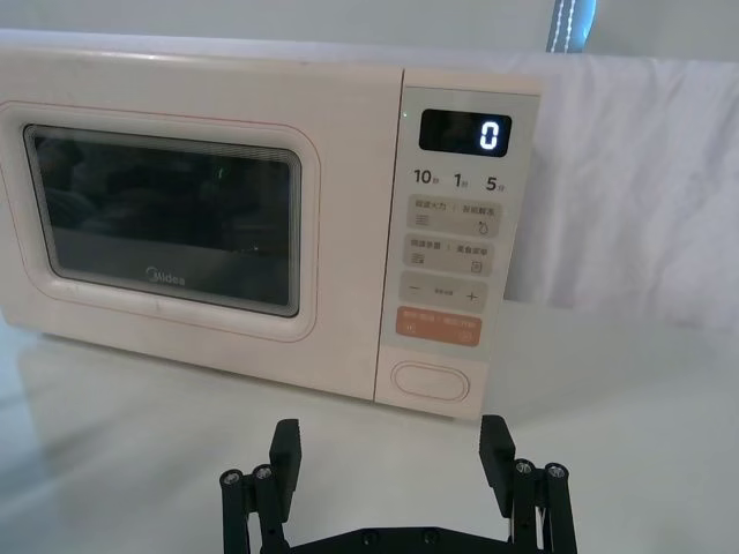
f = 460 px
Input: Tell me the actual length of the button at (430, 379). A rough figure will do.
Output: 58 mm.
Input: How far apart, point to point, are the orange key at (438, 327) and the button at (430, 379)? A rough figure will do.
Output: 44 mm.
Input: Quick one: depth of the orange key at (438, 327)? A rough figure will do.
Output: 319 mm.
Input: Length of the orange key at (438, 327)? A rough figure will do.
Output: 58 mm.
